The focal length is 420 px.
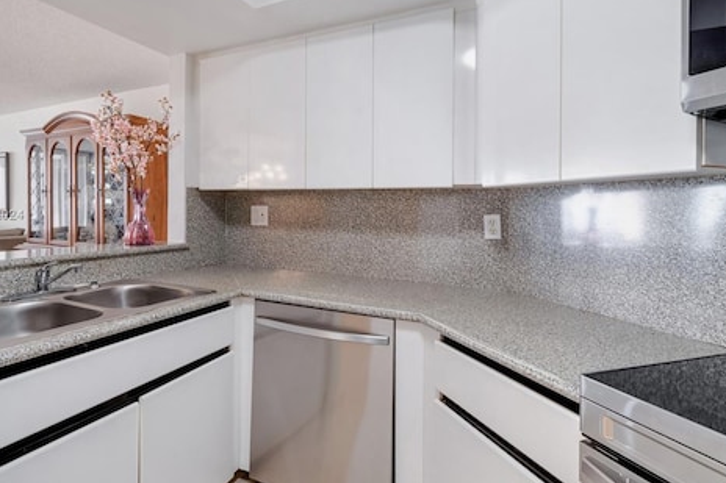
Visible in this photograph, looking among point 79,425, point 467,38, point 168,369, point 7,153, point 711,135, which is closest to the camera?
point 711,135

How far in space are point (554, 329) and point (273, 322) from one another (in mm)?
1016

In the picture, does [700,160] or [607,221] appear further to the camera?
[607,221]

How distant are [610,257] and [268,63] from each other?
1696 millimetres

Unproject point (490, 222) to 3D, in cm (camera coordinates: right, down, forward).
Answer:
(54, -9, 188)

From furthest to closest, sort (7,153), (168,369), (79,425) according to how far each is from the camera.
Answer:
1. (7,153)
2. (168,369)
3. (79,425)

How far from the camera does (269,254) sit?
7.89 ft

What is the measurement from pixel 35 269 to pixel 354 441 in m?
1.40

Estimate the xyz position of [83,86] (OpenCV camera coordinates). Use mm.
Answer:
(-3036, -1680, 4175)

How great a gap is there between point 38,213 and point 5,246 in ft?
3.83

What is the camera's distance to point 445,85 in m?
1.71

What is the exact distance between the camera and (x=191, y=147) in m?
2.22

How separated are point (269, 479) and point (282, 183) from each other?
51.2 inches

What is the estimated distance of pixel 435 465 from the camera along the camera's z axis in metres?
1.47

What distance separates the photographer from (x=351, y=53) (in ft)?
6.11

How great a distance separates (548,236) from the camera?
1671 mm

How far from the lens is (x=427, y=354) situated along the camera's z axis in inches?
59.2

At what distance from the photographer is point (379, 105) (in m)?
1.82

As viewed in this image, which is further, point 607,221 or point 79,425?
point 607,221

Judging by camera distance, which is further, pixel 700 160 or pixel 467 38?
pixel 467 38

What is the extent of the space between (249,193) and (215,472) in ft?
4.70

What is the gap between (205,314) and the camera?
1.60m

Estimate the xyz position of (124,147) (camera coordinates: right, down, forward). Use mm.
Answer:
(-1177, -462, 1929)
